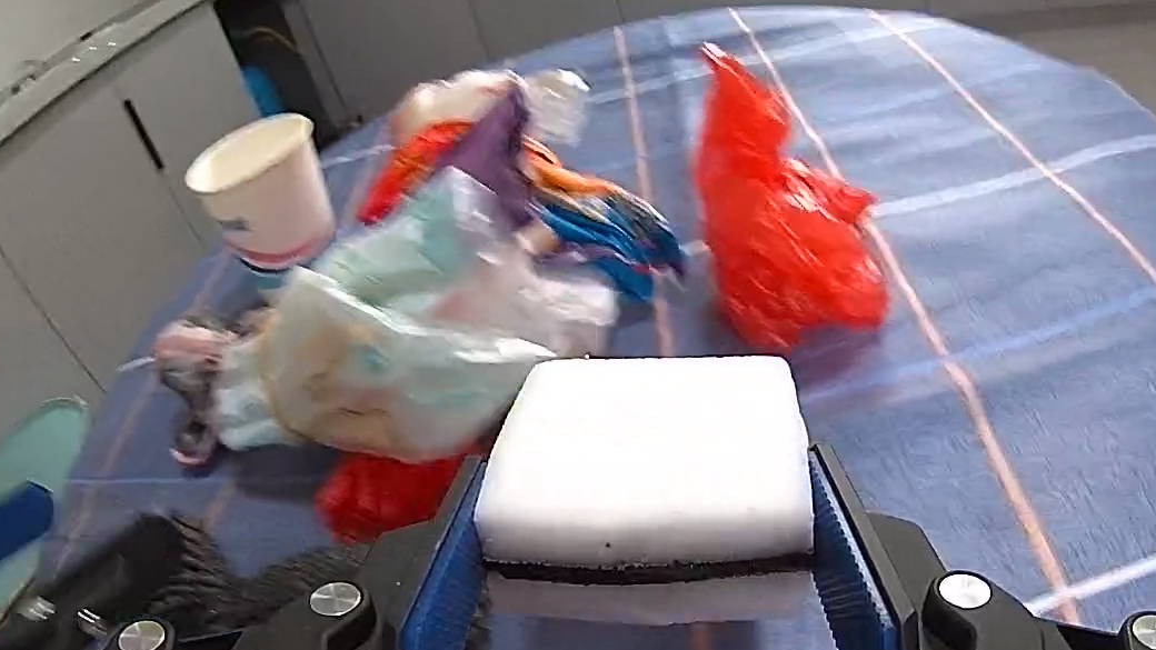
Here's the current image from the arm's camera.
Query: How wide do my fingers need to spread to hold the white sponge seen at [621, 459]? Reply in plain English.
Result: It's about 2.2 inches across.
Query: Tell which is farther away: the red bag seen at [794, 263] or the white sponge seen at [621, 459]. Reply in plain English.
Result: The red bag is more distant.
